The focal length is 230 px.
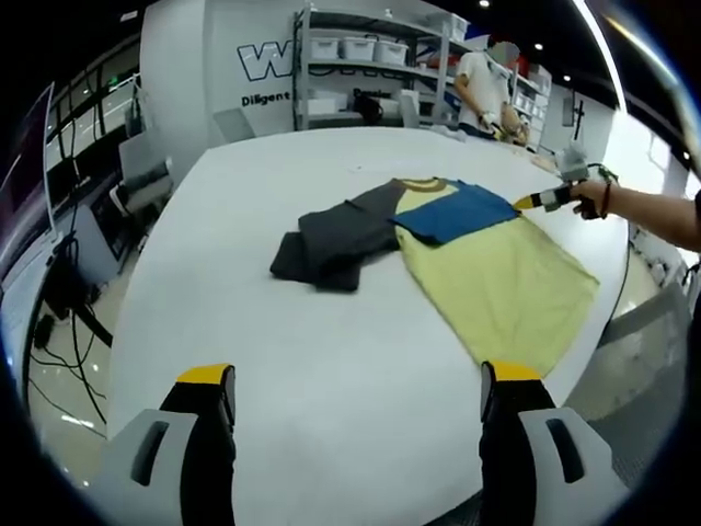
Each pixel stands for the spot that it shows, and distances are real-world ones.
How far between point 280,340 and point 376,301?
103 mm

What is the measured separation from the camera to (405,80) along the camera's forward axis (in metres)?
2.320

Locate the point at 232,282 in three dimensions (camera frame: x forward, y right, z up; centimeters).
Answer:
(24.9, -14.6, -2.2)

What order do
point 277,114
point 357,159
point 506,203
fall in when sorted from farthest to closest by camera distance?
point 277,114
point 357,159
point 506,203

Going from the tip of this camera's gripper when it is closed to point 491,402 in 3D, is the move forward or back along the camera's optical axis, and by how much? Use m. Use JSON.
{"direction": "back", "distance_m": 0.058}

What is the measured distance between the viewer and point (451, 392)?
16.5 cm

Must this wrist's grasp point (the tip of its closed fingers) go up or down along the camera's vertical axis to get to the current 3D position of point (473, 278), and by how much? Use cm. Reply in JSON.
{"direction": "up", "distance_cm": 3.1}

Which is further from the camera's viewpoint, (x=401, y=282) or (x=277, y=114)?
(x=277, y=114)

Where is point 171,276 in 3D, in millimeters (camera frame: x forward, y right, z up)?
(248, -255, -19)

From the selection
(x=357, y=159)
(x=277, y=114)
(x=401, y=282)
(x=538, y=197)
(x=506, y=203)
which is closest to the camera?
(x=401, y=282)

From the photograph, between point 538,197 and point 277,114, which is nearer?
point 538,197

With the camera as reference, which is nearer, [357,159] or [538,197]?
[538,197]

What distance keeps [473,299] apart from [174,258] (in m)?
0.414

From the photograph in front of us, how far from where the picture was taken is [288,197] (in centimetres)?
40.5

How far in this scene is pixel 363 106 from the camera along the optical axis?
1.965 m

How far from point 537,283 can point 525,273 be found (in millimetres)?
25

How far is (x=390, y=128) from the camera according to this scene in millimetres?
1041

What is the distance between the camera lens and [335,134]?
86.0 centimetres

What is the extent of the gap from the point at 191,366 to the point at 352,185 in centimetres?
41.1

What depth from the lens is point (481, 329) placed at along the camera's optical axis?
211 millimetres

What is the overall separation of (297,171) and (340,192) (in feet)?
0.537

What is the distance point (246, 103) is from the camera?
1.848m

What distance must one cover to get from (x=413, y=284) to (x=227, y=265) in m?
0.233

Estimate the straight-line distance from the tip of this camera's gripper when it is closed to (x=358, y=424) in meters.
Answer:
0.077

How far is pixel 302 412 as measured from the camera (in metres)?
0.152

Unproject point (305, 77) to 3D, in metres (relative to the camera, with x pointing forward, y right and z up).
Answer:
(1.458, -0.422, 1.558)

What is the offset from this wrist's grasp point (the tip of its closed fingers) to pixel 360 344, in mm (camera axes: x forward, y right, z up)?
(78, 8, -23)
